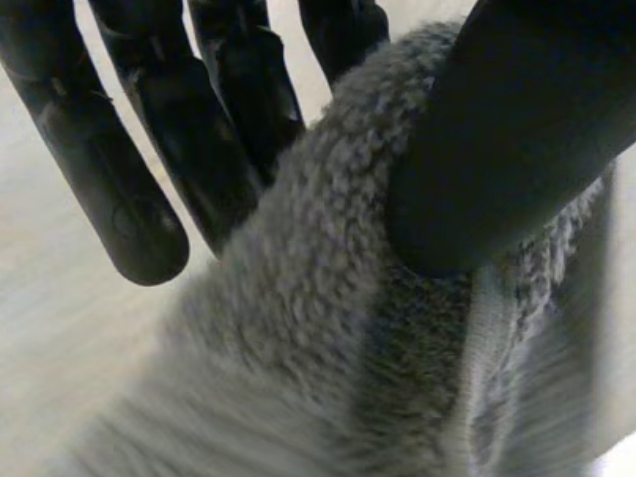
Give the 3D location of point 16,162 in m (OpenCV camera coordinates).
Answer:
(-0.263, -0.066, 0.540)

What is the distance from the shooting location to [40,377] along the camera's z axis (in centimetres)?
51.5

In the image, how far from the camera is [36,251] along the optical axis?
531mm

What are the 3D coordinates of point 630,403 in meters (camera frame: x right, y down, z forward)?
(0.310, 0.164, 0.603)

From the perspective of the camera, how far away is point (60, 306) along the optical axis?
0.527 m

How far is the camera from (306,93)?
1.954ft

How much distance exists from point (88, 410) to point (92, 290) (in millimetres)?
102

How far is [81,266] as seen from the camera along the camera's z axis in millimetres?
535

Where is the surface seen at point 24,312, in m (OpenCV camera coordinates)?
(-0.250, 0.063, 0.521)

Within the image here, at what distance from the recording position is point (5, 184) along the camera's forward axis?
1.756 ft

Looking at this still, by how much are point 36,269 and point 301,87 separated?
0.955 ft

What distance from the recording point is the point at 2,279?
523mm

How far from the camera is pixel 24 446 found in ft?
1.657

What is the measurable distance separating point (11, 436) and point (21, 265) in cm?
14.4

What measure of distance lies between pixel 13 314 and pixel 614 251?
572 mm

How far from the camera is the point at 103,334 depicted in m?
0.529
